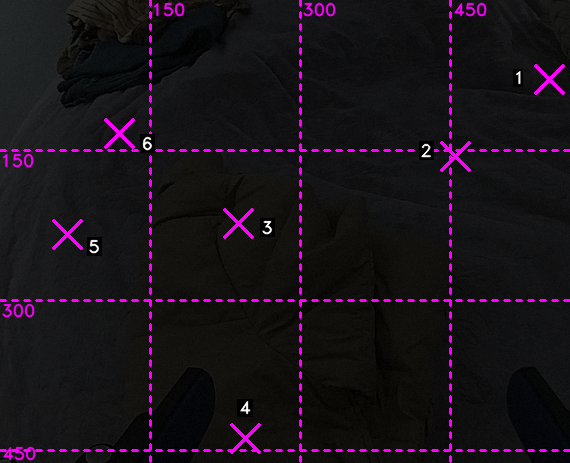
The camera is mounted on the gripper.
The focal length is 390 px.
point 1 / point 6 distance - 68 centimetres
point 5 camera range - 50 centimetres
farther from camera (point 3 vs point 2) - point 2
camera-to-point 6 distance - 57 centimetres
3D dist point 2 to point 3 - 28 centimetres
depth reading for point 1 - 47 centimetres
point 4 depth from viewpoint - 27 centimetres
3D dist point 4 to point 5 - 39 centimetres
